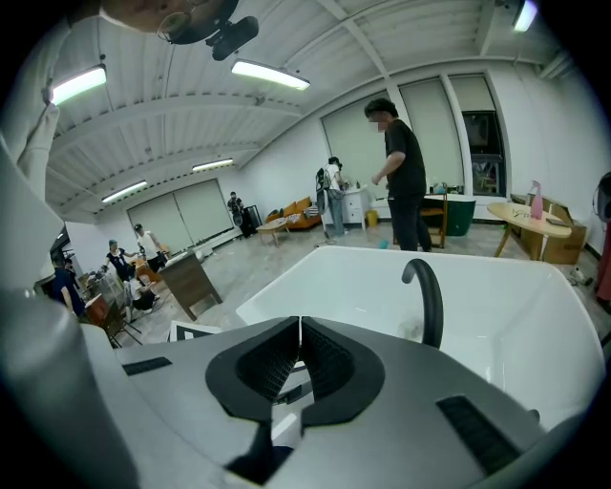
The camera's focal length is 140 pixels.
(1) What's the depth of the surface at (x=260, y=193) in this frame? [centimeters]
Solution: That's 494.7 cm.
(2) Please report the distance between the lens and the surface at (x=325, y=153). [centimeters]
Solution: 294.6 cm.
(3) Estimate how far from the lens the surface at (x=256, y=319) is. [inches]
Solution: It's roughly 22.0 in from the lens.
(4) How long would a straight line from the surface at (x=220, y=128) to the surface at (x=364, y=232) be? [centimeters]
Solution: Straight line: 366.7 cm.
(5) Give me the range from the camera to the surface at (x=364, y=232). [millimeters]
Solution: Looks like 2548 mm.
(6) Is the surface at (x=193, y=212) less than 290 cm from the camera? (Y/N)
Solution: N
